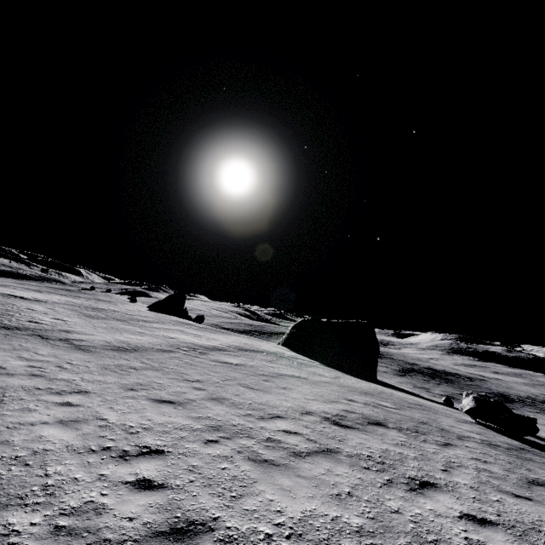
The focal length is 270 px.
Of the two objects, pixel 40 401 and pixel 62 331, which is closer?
pixel 40 401

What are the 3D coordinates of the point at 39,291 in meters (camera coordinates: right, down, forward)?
(-39.88, 3.28, 46.66)

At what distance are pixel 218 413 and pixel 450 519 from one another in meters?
5.74

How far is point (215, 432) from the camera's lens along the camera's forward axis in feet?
22.2

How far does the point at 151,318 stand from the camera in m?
35.9

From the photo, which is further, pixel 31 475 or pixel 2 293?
pixel 2 293

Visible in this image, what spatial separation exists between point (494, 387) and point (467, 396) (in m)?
74.2

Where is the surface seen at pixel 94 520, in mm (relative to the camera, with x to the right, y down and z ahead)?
(-2320, 3227, 3543)

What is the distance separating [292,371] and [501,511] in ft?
39.3

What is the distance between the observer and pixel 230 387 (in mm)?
11031

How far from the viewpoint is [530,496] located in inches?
250

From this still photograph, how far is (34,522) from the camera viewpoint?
11.1 ft

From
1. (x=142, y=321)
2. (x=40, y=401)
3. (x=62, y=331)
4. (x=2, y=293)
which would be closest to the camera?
(x=40, y=401)

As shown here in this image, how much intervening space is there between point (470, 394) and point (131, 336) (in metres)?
21.4

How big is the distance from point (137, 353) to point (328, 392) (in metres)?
10.0

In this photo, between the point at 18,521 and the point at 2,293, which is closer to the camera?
the point at 18,521

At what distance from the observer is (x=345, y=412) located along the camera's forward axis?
34.3 ft

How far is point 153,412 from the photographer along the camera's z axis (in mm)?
7355

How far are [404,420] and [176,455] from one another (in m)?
9.40

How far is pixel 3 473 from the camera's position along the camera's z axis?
13.6 feet

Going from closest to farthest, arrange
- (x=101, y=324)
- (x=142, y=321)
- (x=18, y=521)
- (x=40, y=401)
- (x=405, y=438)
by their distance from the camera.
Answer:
(x=18, y=521) → (x=40, y=401) → (x=405, y=438) → (x=101, y=324) → (x=142, y=321)

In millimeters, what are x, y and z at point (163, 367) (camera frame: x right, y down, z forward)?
(-4985, 4326, 12414)

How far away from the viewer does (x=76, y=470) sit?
448cm
